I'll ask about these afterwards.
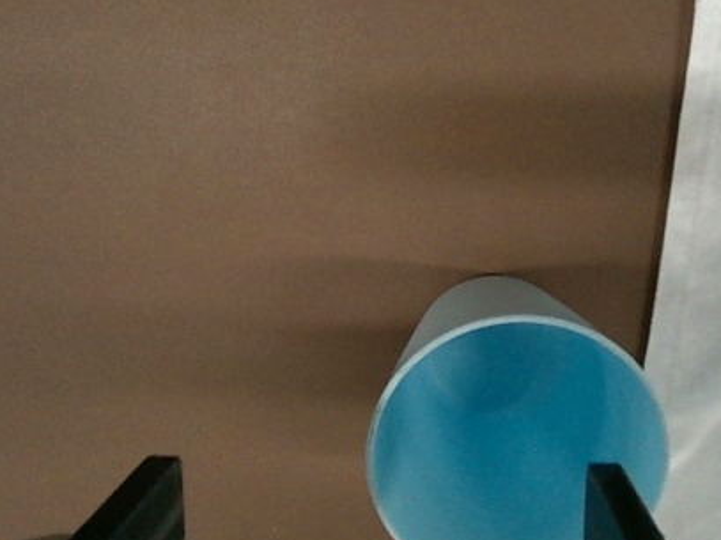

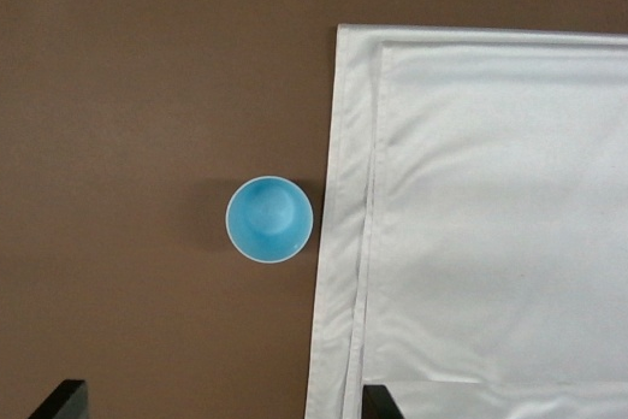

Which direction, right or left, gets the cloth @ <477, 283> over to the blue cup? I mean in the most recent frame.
Left
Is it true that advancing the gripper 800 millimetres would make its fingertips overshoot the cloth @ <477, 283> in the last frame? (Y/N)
Y
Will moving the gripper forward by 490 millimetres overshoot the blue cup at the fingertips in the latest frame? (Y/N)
Y
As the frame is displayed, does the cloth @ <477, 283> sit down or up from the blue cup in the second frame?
Down
